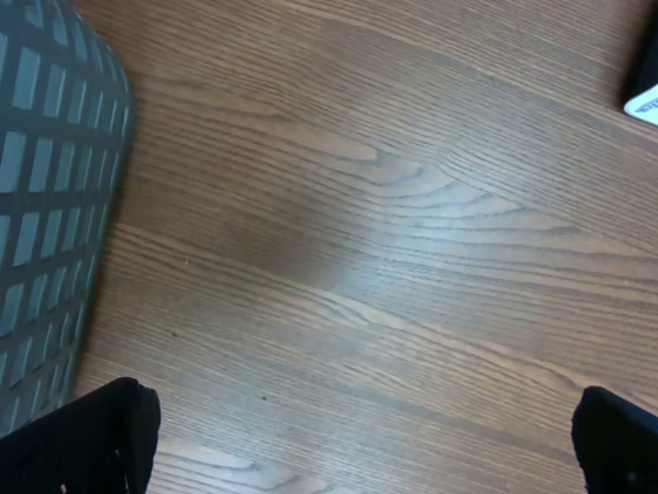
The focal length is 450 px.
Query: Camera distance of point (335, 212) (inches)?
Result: It's about 14.3 inches away.
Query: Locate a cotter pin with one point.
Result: I can't spot any cotter pin.
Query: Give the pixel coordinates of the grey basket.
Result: (3, 206)
